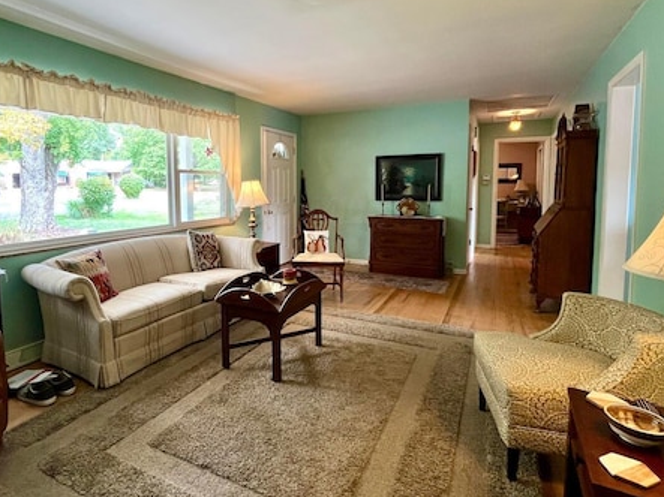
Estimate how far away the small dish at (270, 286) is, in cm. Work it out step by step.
Edge pixels: (253, 285), (282, 291)
Physical size ≈ 23.3 cm
Size in the image = sqrt((282 - 253)^2 + (291 - 285)^2) = 30 px
Focal length ≈ 380 px
Distance = focal length * physical size / size in the image = 380 * 23.3 / 30 = 295.1 cm
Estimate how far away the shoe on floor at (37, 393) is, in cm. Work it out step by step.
Edge pixels: (16, 397), (56, 392)
Physical size ≈ 24.0 cm
Size in the image = sqrt((56 - 16)^2 + (397 - 392)^2) = 40 px
Distance = focal length * physical size / size in the image = 380 * 24.0 / 40 = 228.0 cm
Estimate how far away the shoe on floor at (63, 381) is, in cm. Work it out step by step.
Edge pixels: (47, 382), (76, 382)
Physical size ≈ 17.8 cm
Size in the image = 76 - 47 = 29 px
Distance = focal length * physical size / size in the image = 380 * 17.8 / 29 = 233.2 cm
